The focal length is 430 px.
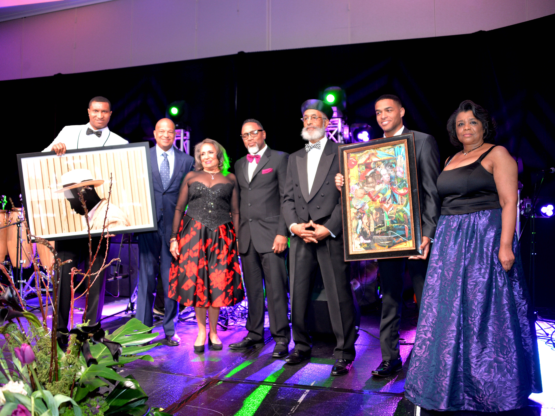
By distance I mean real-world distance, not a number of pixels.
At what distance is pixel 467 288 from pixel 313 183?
1323 mm

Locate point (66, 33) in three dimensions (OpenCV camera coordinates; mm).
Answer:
(-4064, -3360, 8150)

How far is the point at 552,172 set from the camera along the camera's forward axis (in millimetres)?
4666

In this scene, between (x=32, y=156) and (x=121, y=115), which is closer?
(x=32, y=156)

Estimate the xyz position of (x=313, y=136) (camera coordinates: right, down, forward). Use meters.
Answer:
(0.28, -0.56, 3.36)

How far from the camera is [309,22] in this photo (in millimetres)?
6914

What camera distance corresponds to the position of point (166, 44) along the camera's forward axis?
762cm

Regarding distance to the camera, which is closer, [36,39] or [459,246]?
[459,246]

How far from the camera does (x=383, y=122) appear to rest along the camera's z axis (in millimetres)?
3024

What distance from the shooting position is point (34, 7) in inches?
314

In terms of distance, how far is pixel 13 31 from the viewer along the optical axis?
839 centimetres

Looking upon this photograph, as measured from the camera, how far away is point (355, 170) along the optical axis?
9.59 feet

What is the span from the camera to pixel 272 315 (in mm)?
3514

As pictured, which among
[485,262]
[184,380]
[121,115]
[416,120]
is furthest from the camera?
[121,115]

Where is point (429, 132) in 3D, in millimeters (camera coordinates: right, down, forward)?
(2061, -1027, 5878)

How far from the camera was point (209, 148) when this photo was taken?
3.67 m

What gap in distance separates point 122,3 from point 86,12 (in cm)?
79

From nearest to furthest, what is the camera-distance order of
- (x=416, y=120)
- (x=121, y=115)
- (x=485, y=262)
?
(x=485, y=262), (x=416, y=120), (x=121, y=115)

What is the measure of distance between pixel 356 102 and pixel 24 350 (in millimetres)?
5710

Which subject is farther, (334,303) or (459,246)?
(334,303)

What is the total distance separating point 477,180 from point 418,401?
1252 mm

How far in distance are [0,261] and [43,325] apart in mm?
5491

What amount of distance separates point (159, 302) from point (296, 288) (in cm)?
241
